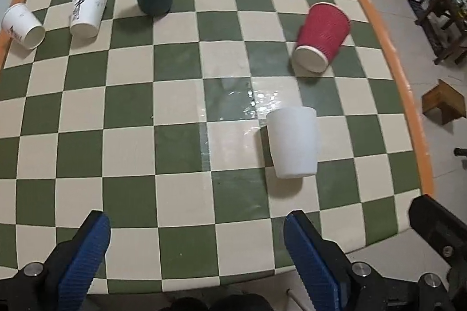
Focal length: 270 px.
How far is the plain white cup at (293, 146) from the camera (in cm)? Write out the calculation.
Actual size: about 8.9 cm
Edges: (290, 106), (297, 178)
Apparent size = sqrt((297 - 290)^2 + (178 - 106)^2) = 72 px
Depth = focal length * actual size / apparent size = 270 * 8.9 / 72 = 33.4 cm
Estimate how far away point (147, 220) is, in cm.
36.3
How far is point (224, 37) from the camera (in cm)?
45.4
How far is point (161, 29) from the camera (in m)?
0.458
